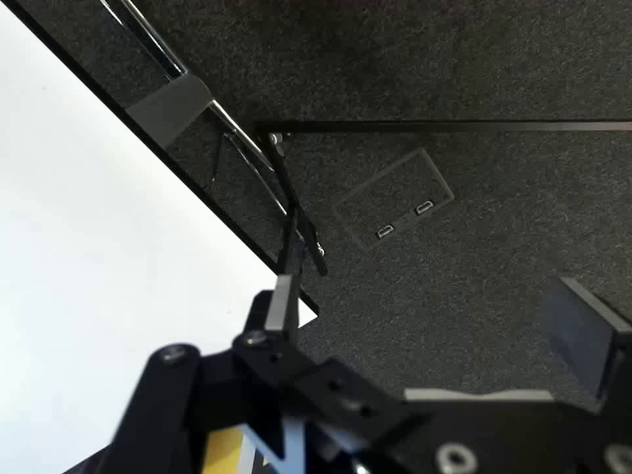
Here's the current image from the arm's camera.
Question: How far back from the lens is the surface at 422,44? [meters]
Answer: It's 1.21 m away.

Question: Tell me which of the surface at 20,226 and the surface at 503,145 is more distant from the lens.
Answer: the surface at 503,145

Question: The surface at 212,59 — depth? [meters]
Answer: Looks like 1.24 m.

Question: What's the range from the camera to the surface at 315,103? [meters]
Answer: The camera is 1.29 m from the surface at 315,103.

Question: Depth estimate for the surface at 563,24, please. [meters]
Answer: It's roughly 1.17 m from the lens.

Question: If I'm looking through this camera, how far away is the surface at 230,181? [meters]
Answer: Around 1.43 m.

